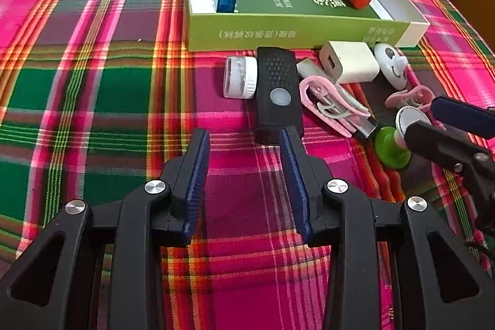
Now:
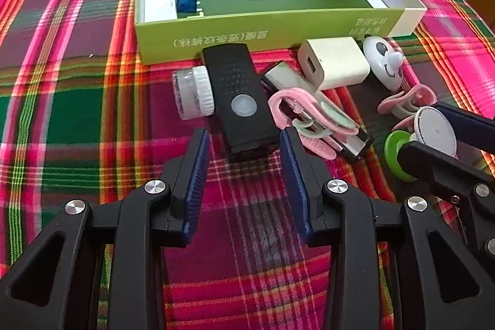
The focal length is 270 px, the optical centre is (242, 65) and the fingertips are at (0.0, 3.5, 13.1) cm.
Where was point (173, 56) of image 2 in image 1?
[217, 45]
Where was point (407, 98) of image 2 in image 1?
[410, 95]
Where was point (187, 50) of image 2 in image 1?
[230, 41]
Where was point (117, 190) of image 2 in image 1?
[164, 153]
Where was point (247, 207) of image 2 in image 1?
[277, 172]
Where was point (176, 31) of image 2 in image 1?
[222, 24]
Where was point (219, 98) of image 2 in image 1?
[261, 84]
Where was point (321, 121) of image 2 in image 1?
[340, 104]
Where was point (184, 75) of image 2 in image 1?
[237, 60]
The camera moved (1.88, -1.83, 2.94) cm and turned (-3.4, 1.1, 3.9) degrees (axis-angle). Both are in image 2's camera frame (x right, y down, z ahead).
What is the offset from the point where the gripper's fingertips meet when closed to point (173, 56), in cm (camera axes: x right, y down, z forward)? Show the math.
Same point in image 1: (217, 45)
Lens distortion: small
Corrected for the turn = (217, 45) rotated by (3.4, -1.1, -3.9) degrees = (210, 31)
Shift in x = 210 - 173 = 37 px
Pixels from centre = 210 - 242 = -32 px
Depth = (focal length * move right - pixels from centre * move ahead) / shift = (270 * 1.88 - (-32) * 2.94) / 37 = (507.6 - (-94.08)) / 37 = 601.68 / 37 = 16.3 cm
Right of the camera = (x - centre x) * depth / focal length = (173 - 242) * 16.3 / 270 = -4.2 cm
Down from the camera = (y - centre y) * depth / focal length = (56 - 65) * 16.3 / 270 = -0.5 cm
From the fingertips = (right, down, depth) - fingertips = (-4.2, -0.5, 16.3) - (0.0, 3.5, 13.1) = (-4.2, -4.0, 3.2) cm
Would the fingertips close on that exact spot? no
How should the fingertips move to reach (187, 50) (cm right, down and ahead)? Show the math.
Same point in image 1: (230, 41)
Lens distortion: small
Corrected for the turn = (230, 41) rotated by (3.4, -1.1, -3.9) degrees = (223, 26)
Shift in x = 223 - 187 = 36 px
Pixels from centre = 223 - 242 = -19 px
Depth = (focal length * move right - pixels from centre * move ahead) / shift = (270 * 1.88 - (-19) * 2.94) / 36 = (507.6 - (-55.86)) / 36 = 563.46 / 36 = 15.7 cm
Right of the camera = (x - centre x) * depth / focal length = (187 - 242) * 15.7 / 270 = -3.2 cm
Down from the camera = (y - centre y) * depth / focal length = (50 - 65) * 15.7 / 270 = -0.9 cm
From the fingertips = (right, down, depth) - fingertips = (-3.2, -0.9, 15.7) - (0.0, 3.5, 13.1) = (-3.2, -4.4, 2.6) cm
Would the fingertips close on that exact spot? no
